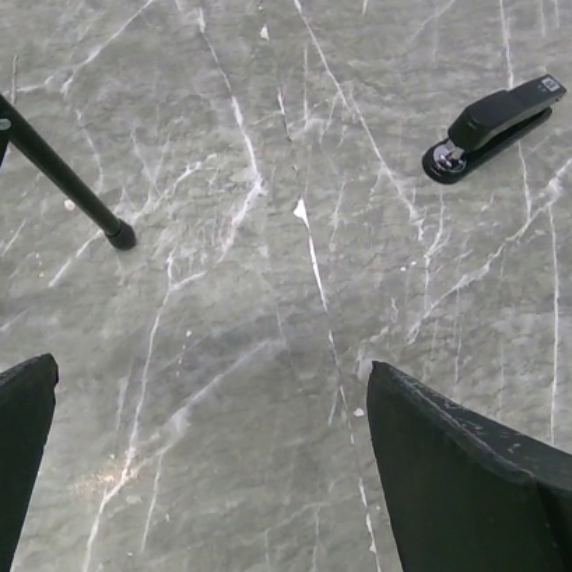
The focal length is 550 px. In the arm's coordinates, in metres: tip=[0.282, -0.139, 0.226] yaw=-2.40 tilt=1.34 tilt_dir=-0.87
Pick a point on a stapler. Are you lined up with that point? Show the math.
Stapler: pixel (490, 125)
Spot straight below the gripper: (171, 483)
Gap right in the picture ≈ 0.224 m
Gap up in the picture ≈ 0.259 m
Picture right, in the arm's axes = (cos(yaw), sin(yaw)) = (cos(-2.40), sin(-2.40)) = (-0.737, -0.675)
Picture up, in the arm's axes = (-sin(yaw), cos(yaw)) = (0.675, -0.737)
Move = gap right · picture right + gap up · picture up = 0.224 · (-0.737, -0.675) + 0.259 · (0.675, -0.737) = (0.010, -0.342) m
Target = tip + move = (0.282, -0.139) + (0.010, -0.342) = (0.292, -0.481) m
Distance to move = √(0.010² + (-0.342)²) = 0.342 m
Lined up (within 0.02 m)? 0.342 ≥ 0.02, so no
